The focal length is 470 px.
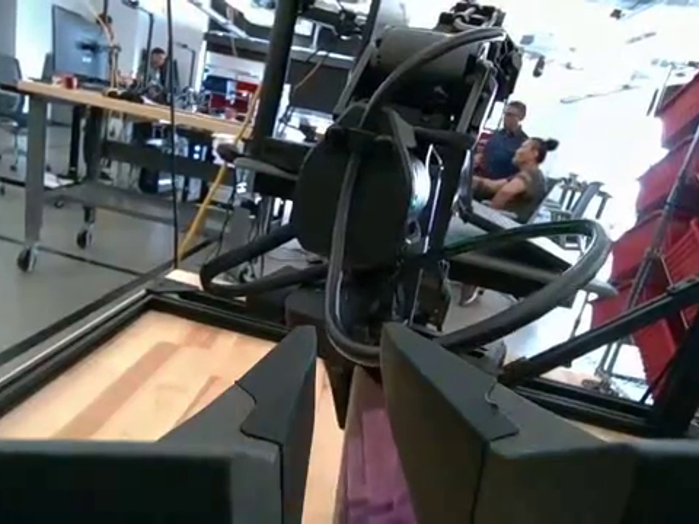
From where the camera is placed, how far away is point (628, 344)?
2.189 metres

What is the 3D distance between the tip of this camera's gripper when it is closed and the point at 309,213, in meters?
0.133

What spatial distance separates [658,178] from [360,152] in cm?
250.5

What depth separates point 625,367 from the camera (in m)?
2.185

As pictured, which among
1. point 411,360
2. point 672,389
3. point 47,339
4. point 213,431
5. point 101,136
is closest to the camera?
point 213,431

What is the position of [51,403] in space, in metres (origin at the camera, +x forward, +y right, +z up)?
(0.426, -0.286, -0.137)

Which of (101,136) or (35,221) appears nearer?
(35,221)

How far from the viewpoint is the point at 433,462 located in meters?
0.079

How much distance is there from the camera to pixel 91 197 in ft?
9.618

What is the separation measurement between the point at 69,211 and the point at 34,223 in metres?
1.199

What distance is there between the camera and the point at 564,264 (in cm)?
96.8

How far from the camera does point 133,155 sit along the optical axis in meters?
3.131

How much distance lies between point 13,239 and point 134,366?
9.901 feet

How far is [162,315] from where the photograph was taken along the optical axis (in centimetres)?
65.5

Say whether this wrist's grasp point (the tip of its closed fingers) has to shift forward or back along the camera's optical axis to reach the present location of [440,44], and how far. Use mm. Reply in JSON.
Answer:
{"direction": "forward", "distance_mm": 160}

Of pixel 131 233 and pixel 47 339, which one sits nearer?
pixel 47 339

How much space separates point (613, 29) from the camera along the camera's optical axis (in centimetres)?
402.3

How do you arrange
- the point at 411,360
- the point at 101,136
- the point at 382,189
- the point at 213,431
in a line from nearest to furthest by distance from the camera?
the point at 213,431 → the point at 411,360 → the point at 382,189 → the point at 101,136

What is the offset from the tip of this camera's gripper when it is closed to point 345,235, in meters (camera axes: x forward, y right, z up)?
(0.118, -0.003, 0.033)

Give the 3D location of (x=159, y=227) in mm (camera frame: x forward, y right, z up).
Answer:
(3784, -1577, 283)

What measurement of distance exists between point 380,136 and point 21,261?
117.07 inches

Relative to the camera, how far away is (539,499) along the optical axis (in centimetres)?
5.0

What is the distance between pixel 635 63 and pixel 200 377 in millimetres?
4662

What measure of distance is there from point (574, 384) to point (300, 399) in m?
0.765

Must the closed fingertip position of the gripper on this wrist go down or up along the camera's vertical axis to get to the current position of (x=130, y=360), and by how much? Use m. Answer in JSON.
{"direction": "down", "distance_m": 0.095}

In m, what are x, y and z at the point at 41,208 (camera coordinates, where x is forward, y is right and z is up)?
(2.490, -1.726, 0.298)
